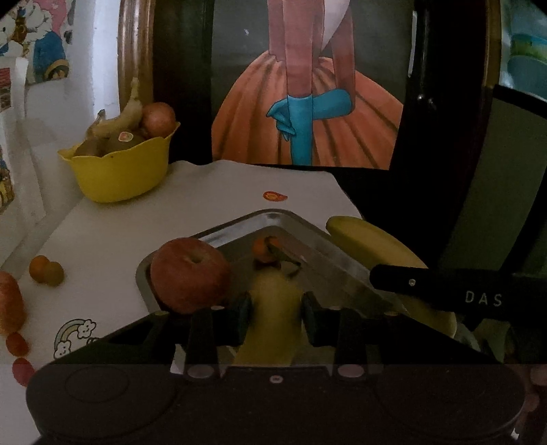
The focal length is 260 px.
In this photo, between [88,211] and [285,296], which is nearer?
[285,296]

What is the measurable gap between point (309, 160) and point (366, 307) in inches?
24.77

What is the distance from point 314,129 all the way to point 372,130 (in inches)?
7.90

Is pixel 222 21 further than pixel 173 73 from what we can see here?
No

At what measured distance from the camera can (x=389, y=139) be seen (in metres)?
0.76

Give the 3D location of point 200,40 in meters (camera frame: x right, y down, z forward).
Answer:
(-0.202, -0.527, 0.521)

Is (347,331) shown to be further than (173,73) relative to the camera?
No

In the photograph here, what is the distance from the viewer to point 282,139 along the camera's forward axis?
2.385ft

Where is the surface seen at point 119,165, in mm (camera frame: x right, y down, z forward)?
(-221, -100, 304)

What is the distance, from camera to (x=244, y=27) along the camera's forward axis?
51.6 cm

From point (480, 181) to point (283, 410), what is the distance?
2.594 feet

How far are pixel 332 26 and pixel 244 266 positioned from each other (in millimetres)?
703

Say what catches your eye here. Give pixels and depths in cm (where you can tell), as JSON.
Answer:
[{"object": "red apple", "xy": [190, 274], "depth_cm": 19.3}, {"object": "metal tray", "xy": [239, 223], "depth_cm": 31.5}, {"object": "yellow banana", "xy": [275, 301], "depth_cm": 13.5}, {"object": "dark framed painting", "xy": [308, 103], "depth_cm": 66.8}, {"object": "small orange fruit", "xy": [265, 250], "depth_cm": 25.9}, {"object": "loose apple", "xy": [10, 301]}]

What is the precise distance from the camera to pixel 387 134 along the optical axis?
748mm

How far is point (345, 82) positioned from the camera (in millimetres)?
638

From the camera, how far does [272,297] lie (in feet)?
0.45

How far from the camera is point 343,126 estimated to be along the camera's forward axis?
720mm

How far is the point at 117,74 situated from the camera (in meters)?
0.37
